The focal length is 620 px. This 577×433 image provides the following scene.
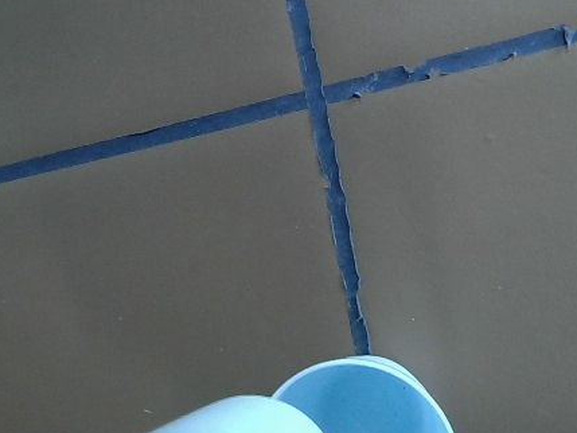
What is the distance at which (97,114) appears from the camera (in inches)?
13.80

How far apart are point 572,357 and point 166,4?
27.8cm

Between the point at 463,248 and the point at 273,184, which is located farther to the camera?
the point at 273,184

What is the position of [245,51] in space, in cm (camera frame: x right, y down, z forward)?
(-2.3, -8.8, 33.5)

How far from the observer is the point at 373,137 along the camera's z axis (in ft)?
1.041

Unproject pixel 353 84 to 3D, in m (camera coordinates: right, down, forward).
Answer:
(0.033, -0.068, 0.321)

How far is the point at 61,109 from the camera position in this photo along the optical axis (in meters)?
0.355

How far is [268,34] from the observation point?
33.3 centimetres

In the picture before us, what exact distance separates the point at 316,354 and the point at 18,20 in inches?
10.10

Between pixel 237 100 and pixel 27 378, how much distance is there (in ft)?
0.636

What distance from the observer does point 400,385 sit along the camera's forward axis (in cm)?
29.7

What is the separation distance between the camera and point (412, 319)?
0.307 m

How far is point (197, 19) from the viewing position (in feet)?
1.121

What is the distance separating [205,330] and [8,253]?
0.125 meters

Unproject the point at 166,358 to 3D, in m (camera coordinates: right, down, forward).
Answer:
(-0.065, 0.076, 0.333)

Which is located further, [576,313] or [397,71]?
[397,71]

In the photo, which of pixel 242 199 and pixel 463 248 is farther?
pixel 242 199

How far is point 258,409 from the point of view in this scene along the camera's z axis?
194 mm

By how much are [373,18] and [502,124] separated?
0.085 meters

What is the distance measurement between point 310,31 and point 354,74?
0.034m

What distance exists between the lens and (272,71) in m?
0.331
